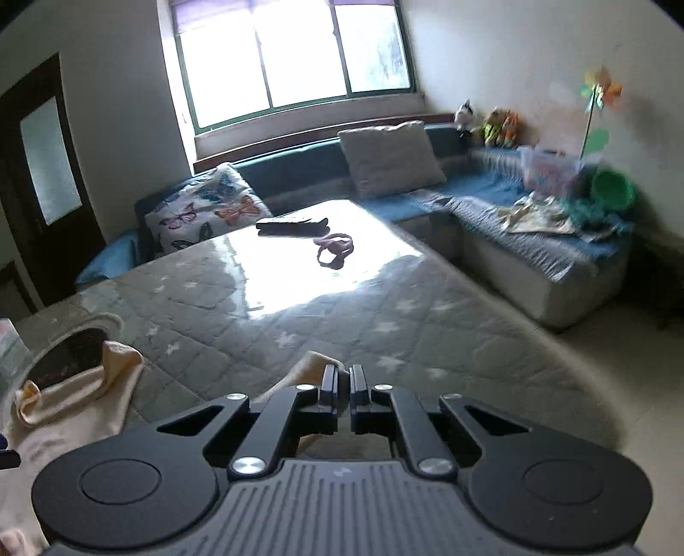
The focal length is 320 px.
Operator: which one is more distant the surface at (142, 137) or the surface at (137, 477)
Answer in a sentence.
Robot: The surface at (142, 137) is further.
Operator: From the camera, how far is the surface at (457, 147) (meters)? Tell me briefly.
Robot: Looks like 1.96 m.
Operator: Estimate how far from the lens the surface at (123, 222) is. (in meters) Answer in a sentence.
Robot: That's 1.73 m.
